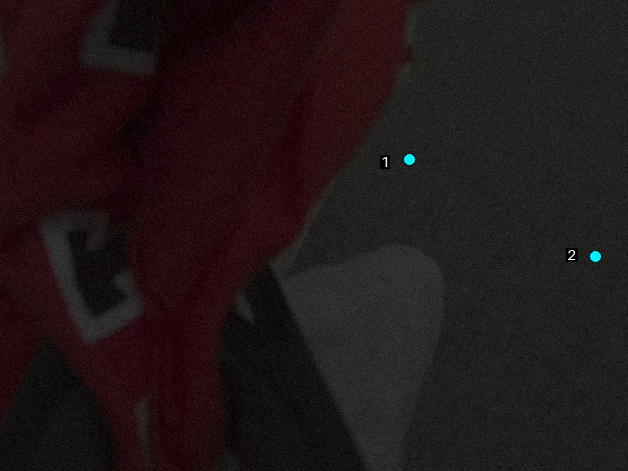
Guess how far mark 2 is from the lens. 20.5 centimeters
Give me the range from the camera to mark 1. 20.8 centimeters
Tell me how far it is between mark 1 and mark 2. 5.1 centimeters
